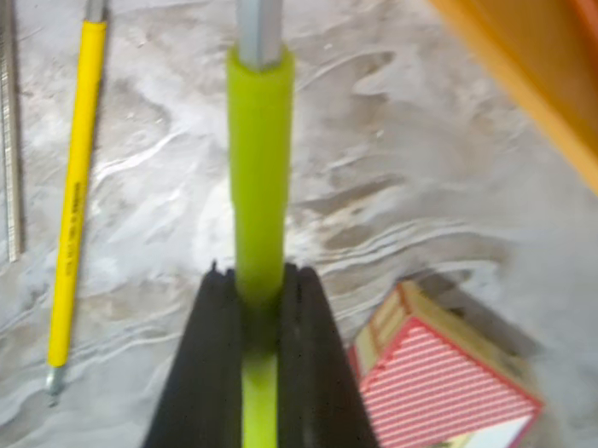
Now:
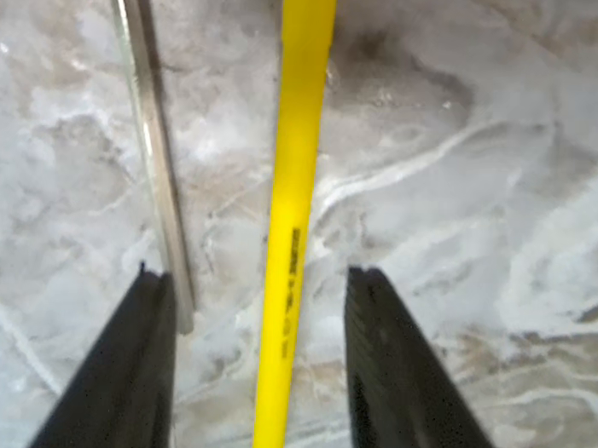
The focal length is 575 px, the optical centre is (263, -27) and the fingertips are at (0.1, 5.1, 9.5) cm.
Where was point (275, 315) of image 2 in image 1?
[63, 243]
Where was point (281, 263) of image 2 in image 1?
[69, 206]
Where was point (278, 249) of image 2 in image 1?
[68, 197]
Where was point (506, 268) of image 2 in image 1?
[195, 225]
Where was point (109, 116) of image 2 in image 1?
out of view
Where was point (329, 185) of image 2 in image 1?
[101, 166]
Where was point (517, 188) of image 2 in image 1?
[195, 173]
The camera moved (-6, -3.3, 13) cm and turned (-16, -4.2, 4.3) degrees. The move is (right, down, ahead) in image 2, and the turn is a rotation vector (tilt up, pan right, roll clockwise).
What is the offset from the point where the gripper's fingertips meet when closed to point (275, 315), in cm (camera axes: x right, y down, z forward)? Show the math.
In image 1: (63, 243)
Lens distortion: small
Without the rotation = (63, 243) rotated by (16, 4.2, -4.3) degrees = (137, 73)
Disparity in y = 73 - 315 = -242 px
Pixels from centre = 73 - (-27) = 100 px
Depth = (focal length · move down - pixels from centre · move ahead) / disparity = (575 · (-3.3) - 100 · 13) / (-242) = (-1897.5 - 1300) / (-242) = -3197.5 / (-242) = 13.2 cm
Right of the camera ≈ 0.3 cm
Down from the camera ≈ 7.3 cm
Offset = (right, down, depth) - fingertips = (0.3, 7.3, 13.2) - (0.1, 5.1, 9.5) = (0.2, 2.2, 3.7) cm
Would closing now pinch that exact spot? no
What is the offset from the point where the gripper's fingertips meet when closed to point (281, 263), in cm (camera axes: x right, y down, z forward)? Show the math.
In image 1: (69, 206)
Lens distortion: small
Without the rotation = (69, 206) rotated by (16, 4.2, -4.3) degrees = (137, 42)
Disparity in y = 42 - 263 = -221 px
Pixels from centre = 42 - (-27) = 69 px
Depth = (focal length · move down - pixels from centre · move ahead) / disparity = (575 · (-3.3) - 69 · 13) / (-221) = (-1897.5 - 897) / (-221) = -2794.5 / (-221) = 12.6 cm
Right of the camera ≈ 0.4 cm
Down from the camera ≈ 6.0 cm
Offset = (right, down, depth) - fingertips = (0.4, 6.0, 12.6) - (0.1, 5.1, 9.5) = (0.3, 0.9, 3.1) cm
Would closing now pinch that exact spot? no
